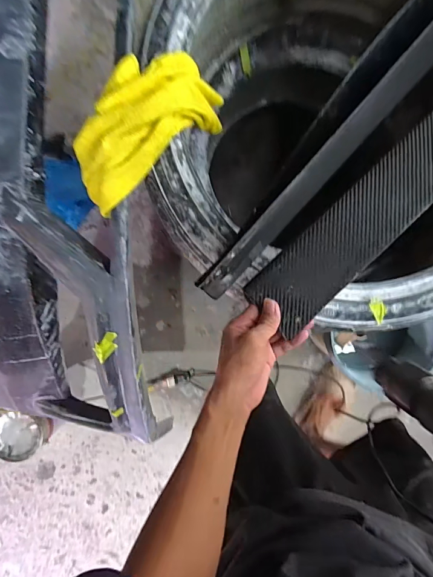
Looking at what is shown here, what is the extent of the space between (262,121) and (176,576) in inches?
49.01

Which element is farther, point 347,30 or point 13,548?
point 13,548

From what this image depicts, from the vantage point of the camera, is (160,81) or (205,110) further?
(205,110)

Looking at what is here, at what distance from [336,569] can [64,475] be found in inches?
47.05

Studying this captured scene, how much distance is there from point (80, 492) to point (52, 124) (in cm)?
127.5

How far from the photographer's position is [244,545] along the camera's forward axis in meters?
0.371

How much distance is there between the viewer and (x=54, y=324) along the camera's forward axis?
620 mm

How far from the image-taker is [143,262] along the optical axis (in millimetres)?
1220

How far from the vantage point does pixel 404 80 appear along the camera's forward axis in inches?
17.24

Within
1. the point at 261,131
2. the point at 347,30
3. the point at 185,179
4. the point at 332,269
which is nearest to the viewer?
the point at 332,269

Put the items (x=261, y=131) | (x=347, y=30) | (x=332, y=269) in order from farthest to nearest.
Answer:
(x=261, y=131) → (x=347, y=30) → (x=332, y=269)

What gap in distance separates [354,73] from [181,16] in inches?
9.35

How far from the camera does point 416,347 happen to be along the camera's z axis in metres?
1.016

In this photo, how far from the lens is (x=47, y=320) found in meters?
0.598

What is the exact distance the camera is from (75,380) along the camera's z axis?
3.914 feet

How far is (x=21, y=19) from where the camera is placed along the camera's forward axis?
0.455m

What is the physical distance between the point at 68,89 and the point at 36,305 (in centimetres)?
98.5

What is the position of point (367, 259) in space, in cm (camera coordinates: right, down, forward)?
(18.3, -3.5, 43.1)

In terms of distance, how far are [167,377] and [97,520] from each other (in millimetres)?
573

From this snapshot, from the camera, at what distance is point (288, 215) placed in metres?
0.442

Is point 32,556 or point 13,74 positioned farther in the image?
point 32,556

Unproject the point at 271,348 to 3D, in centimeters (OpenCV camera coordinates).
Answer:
(6.9, 7.6, 45.0)

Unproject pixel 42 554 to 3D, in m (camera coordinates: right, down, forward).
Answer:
(-0.620, 0.948, 1.269)
